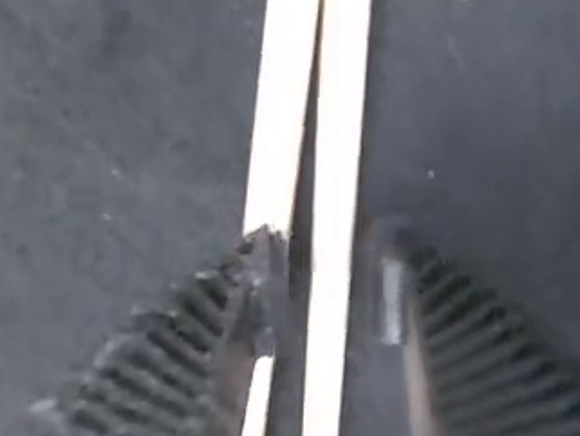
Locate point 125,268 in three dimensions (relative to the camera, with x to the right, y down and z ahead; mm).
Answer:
(-27, 8, 137)

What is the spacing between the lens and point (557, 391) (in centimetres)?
9.5

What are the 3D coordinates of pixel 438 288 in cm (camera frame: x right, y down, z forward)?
(2.0, 1.0, 11.2)

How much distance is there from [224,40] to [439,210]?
1.69 inches

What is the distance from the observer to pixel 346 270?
13.5 centimetres

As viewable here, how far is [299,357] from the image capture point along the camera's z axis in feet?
0.472

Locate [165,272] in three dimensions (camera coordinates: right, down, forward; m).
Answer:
(-0.020, 0.009, 0.137)

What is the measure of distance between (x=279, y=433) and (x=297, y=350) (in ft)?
0.061

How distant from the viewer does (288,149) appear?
0.124 metres

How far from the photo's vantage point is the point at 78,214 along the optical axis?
0.437 feet

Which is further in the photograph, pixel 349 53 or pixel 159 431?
pixel 349 53

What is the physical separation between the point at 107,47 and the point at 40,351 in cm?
5.6

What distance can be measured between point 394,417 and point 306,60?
0.068 m

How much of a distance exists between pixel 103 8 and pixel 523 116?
64mm

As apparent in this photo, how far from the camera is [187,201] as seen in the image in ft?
0.430

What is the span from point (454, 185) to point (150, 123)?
1.88 inches

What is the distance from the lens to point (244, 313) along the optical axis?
0.371 feet

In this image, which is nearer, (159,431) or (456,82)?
(159,431)

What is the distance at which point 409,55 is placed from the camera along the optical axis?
11.8 centimetres

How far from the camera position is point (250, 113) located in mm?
124

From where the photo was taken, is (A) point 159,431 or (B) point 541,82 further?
(B) point 541,82
